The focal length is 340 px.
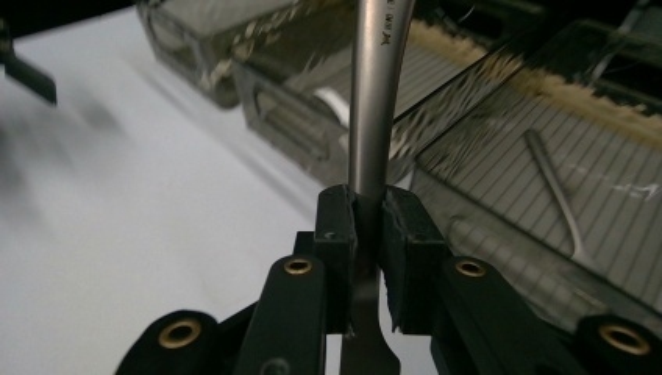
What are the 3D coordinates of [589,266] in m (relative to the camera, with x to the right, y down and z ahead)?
(0.176, 0.054, 0.230)

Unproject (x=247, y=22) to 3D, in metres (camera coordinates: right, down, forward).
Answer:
(-0.073, -0.145, 0.297)

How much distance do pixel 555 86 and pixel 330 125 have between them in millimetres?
271

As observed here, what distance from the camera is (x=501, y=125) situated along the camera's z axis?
312mm

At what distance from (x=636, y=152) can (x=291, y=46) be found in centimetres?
32.4

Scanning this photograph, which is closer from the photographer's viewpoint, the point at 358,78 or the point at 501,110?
the point at 358,78

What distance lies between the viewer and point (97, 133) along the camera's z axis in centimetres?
32.3

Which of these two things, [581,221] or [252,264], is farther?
[581,221]

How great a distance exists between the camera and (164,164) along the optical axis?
0.295 m

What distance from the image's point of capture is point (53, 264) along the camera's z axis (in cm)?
23.4

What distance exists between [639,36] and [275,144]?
1.059 ft

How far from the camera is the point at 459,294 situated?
2.40 inches

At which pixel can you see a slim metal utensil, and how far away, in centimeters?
[553,191], 27.0 centimeters

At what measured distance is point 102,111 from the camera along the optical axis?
0.344 m

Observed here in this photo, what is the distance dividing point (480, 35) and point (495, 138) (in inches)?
5.43

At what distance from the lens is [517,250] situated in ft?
0.542

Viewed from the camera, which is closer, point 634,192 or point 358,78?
point 358,78

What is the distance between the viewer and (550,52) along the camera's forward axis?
0.299 metres
